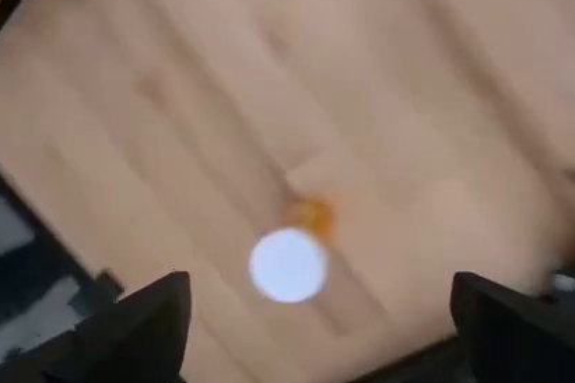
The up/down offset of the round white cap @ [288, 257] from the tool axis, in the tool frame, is 6cm down.
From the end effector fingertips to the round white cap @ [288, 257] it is 15cm.
